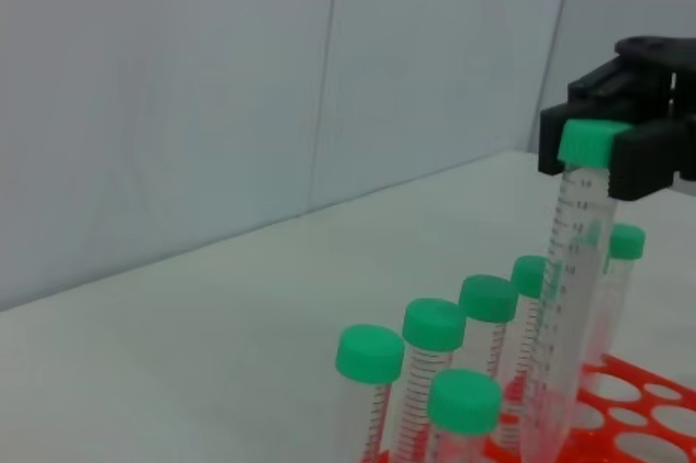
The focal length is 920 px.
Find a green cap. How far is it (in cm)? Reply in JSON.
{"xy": [466, 397], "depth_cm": 25.9}
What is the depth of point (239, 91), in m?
0.62
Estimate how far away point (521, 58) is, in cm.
91.8
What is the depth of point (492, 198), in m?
0.83
